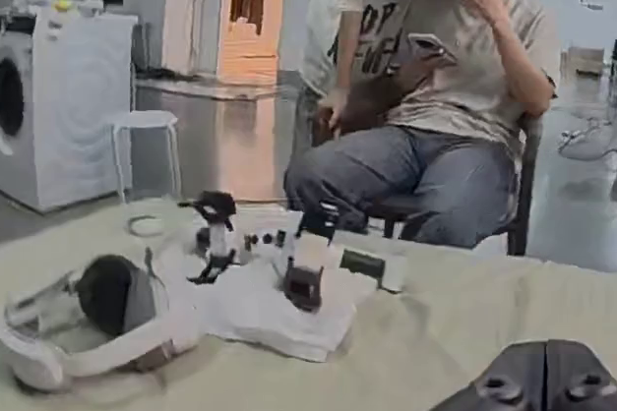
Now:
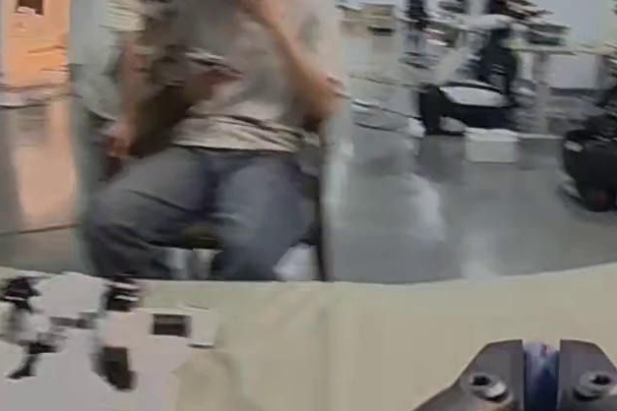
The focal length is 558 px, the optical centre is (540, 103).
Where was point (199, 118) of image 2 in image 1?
[412, 102]
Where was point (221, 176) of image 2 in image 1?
[430, 156]
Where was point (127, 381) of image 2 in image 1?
[309, 303]
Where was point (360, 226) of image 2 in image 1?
[554, 243]
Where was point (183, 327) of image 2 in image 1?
[375, 269]
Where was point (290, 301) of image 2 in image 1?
[489, 267]
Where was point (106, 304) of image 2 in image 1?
[303, 229]
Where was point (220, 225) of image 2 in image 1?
[424, 197]
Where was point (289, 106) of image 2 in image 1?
[503, 99]
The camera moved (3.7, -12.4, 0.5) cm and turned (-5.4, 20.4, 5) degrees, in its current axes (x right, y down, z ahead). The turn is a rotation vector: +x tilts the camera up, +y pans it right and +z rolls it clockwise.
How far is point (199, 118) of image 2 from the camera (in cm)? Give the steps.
Match in image 1: (412, 102)
Lens distortion: too large to triangulate
Depth by eye ≈ 133.2 cm
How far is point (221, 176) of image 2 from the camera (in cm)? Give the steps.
Match in image 1: (430, 156)
Lens distortion: too large to triangulate
Depth by eye ≈ 123.9 cm
